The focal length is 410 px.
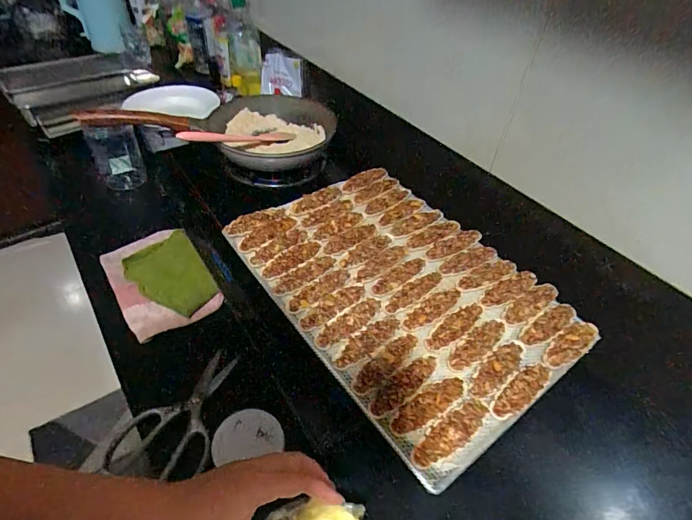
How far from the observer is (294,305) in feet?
1.76

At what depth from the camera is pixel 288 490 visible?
13.91 inches

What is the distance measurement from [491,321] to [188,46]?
1589 mm

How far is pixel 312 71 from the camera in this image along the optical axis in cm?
101.3

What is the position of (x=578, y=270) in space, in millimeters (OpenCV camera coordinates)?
(326, 15, 580)

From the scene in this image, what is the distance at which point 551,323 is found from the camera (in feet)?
1.77

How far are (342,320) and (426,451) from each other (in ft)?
0.58

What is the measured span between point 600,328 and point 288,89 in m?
0.91

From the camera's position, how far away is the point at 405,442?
0.42 meters

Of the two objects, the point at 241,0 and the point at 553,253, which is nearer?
the point at 553,253

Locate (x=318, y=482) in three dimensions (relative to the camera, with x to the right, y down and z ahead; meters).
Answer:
(-0.024, 0.195, 0.361)

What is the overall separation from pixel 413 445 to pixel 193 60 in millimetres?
1656

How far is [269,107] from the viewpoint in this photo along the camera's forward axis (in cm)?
91.7

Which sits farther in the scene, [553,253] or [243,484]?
[553,253]

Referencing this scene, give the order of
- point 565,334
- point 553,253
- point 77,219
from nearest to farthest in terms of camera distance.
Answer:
1. point 565,334
2. point 553,253
3. point 77,219

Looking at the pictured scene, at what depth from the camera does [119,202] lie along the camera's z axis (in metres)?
1.01

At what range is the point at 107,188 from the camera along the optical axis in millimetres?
1009

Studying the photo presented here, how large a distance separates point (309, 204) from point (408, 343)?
0.958 feet

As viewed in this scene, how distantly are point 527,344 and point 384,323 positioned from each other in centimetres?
18.3

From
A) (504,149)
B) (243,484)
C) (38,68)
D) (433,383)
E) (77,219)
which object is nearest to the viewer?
(243,484)

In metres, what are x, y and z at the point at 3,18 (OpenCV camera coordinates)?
(-1.602, -1.128, 1.942)

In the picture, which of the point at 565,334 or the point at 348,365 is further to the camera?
the point at 565,334

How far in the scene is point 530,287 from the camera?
0.58m
